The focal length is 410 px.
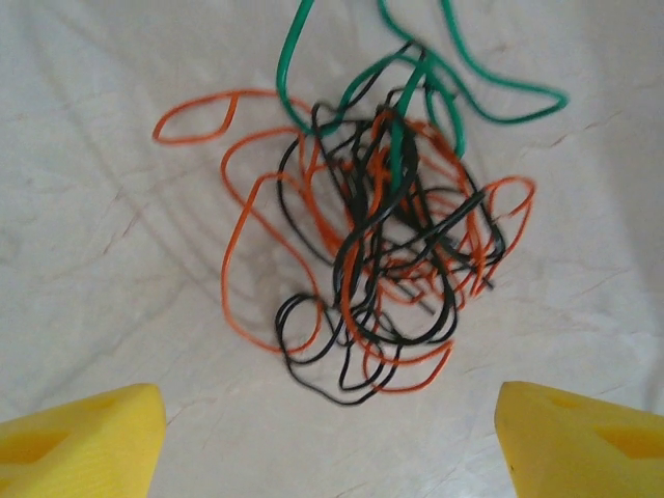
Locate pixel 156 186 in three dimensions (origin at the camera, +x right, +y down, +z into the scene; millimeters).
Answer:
(-58, -22, 139)

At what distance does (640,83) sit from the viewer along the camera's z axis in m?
0.213

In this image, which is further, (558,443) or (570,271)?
(570,271)

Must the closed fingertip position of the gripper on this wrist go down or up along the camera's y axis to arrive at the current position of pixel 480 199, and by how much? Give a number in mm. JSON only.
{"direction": "up", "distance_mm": 50}

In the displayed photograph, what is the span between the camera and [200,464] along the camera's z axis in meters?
0.155

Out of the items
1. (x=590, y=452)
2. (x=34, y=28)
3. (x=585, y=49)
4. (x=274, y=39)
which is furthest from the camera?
(x=585, y=49)

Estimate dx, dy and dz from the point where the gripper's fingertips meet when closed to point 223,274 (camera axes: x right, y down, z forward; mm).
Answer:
(-38, -27, 54)

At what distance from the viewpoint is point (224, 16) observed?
0.460ft

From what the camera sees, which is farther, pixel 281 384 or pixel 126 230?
pixel 281 384

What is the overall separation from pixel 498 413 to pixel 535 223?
133mm

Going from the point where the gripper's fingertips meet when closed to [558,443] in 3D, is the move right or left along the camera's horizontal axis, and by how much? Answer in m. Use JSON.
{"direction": "right", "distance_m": 0.040}

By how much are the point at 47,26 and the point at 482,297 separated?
19.6 centimetres

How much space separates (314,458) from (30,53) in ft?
0.581

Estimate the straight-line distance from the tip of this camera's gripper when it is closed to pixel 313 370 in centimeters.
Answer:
7.5

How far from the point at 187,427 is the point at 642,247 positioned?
0.253 meters

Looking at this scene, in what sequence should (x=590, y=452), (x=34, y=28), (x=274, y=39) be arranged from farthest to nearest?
(x=274, y=39) > (x=34, y=28) > (x=590, y=452)

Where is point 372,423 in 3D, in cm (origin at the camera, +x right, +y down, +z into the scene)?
(2.1, 7.6, 17.9)

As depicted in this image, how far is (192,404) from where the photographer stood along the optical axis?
151 millimetres

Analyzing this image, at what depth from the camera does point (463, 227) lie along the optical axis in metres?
0.182

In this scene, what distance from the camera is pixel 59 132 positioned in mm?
128

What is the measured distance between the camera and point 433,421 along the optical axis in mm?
190

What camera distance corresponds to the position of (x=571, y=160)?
202 millimetres

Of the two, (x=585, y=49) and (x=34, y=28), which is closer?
(x=34, y=28)

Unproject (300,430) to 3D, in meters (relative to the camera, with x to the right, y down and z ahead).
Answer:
(-0.011, 0.074, 0.167)

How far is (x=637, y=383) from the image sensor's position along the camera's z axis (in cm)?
23.9

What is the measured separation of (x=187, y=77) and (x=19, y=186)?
63 mm

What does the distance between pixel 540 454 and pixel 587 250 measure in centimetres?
17.2
